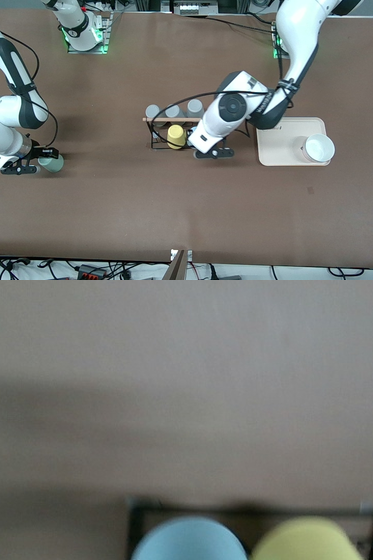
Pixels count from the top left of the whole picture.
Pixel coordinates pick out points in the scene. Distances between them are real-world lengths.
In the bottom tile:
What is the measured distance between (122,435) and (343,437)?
0.627 feet

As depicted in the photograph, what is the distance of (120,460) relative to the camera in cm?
32.2

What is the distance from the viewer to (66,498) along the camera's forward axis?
0.32m

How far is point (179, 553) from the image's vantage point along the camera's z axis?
0.723ft

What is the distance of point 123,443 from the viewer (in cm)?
32.0

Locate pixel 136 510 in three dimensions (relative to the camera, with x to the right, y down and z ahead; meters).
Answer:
(-0.041, 0.075, 0.329)

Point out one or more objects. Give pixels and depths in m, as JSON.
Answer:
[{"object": "rack", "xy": [257, 520], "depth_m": 0.350}]

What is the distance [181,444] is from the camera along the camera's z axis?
0.33 m

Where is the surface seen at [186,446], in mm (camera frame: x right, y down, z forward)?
(0, 22, 328)

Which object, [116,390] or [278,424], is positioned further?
[278,424]

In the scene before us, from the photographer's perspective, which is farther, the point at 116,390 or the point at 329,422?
the point at 329,422

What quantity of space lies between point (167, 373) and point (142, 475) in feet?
0.28

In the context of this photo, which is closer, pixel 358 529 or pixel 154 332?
pixel 154 332

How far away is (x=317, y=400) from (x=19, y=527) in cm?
26.6

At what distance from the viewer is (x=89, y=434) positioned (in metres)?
0.31

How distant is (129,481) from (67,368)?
100 mm

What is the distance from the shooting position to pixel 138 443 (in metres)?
0.32

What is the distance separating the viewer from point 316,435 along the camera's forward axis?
346mm
